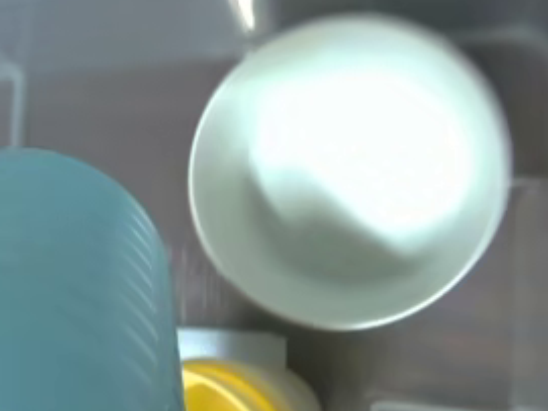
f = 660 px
[request] In this picture, how far from the camera is the spot at column 282, row 213, in centimetres? Return JSON.
[reply] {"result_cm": 27.5}
[request] How far away does the spot at column 346, row 213 sit from the point where this was shot, in centimetres? Return JSON.
[reply] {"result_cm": 26.7}
[request] Compute the depth of the spot at column 439, row 124 in camera coordinates. Measure in centimetres. Return JSON.
[reply] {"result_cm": 25.1}
[request] Need to know if the spot at column 170, row 96 is further from the camera than the spot at column 310, row 43. Return JSON.
[reply] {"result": true}
[request] Depth reading at the spot at column 348, row 9, in centimetres? Return JSON.
[reply] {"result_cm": 29.5}
[request] From this vantage point, how far off is the spot at column 318, row 120, in centimetres? Return JSON.
[reply] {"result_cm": 26.4}
[request] How long would a straight line from the spot at column 318, row 120 to the spot at column 439, row 124 be, in centimetres? Return JSON.
[reply] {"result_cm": 4.5}
